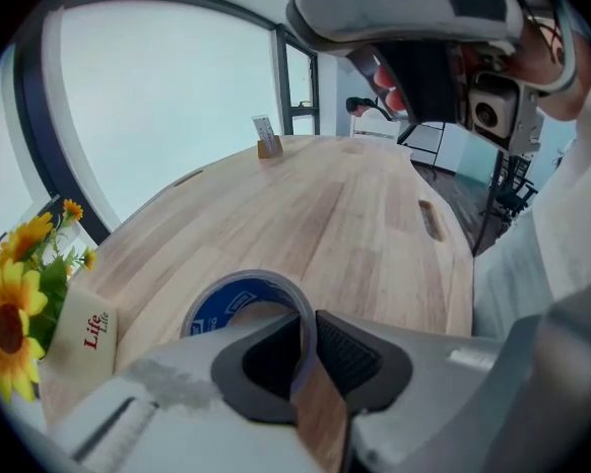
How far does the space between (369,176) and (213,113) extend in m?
0.97

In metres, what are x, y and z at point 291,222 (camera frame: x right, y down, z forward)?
(-0.005, -0.019, 0.216)

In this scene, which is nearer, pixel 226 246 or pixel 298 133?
pixel 226 246

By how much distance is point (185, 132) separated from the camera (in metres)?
0.61

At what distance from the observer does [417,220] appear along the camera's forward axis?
0.20 m

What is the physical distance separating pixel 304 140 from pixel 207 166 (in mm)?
463

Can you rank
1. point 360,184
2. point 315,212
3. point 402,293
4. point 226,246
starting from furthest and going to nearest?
1. point 360,184
2. point 315,212
3. point 226,246
4. point 402,293

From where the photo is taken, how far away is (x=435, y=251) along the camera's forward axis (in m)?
0.15

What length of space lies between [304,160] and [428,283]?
1.391 feet

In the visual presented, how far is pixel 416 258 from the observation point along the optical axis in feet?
0.49

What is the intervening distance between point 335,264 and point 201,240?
7.46 inches

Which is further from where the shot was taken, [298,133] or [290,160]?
[298,133]

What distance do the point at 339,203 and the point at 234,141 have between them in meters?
1.03

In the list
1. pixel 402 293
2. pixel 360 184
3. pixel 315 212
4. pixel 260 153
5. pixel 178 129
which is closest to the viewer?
pixel 402 293

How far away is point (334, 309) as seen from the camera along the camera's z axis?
0.12m

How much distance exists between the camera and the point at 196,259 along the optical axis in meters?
0.18

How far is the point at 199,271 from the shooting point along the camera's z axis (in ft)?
0.55

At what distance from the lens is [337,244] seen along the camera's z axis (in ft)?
0.59

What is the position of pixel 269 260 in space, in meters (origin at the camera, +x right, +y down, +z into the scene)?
(-0.029, 0.027, 0.171)

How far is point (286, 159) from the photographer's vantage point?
449 millimetres

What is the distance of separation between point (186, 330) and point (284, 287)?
0.09m

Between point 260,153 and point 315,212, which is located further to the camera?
point 260,153

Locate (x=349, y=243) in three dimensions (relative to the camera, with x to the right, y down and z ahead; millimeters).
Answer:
(66, 8, 179)
